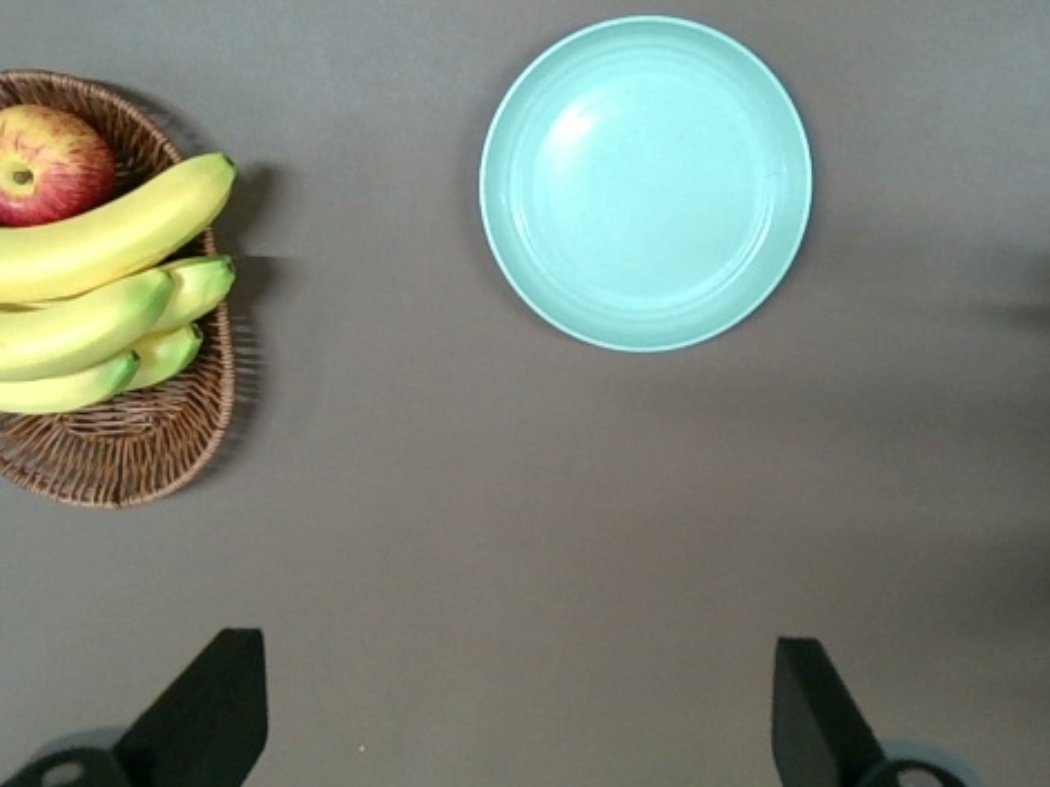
Width-wise, the plate comes in at 19.8 cm.
The camera is separated from the plate by 53.6 cm.
